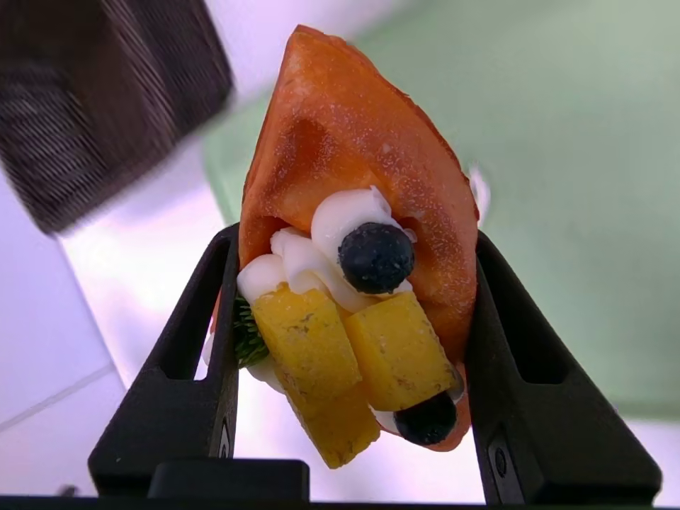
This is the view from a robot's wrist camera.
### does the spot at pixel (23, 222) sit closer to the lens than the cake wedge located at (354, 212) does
no

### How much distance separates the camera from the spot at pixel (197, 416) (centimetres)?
approx. 7.5 centimetres

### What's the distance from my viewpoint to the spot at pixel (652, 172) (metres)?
approx. 0.237 metres

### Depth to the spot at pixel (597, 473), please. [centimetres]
approx. 7.1 centimetres

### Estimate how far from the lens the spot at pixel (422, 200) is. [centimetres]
approx. 9.3 centimetres

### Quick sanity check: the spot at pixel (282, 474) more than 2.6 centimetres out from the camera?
yes

